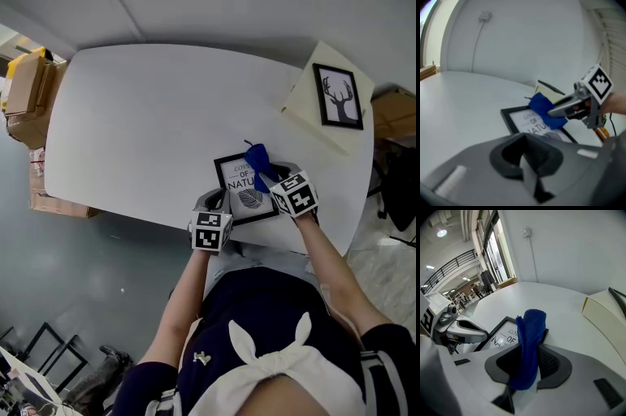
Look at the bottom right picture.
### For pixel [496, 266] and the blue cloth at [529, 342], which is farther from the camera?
Probably pixel [496, 266].

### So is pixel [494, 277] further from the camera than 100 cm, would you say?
yes

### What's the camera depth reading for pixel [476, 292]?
I'd estimate 347.1 cm.

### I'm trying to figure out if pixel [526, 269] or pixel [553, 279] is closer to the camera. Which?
Pixel [553, 279] is closer to the camera.

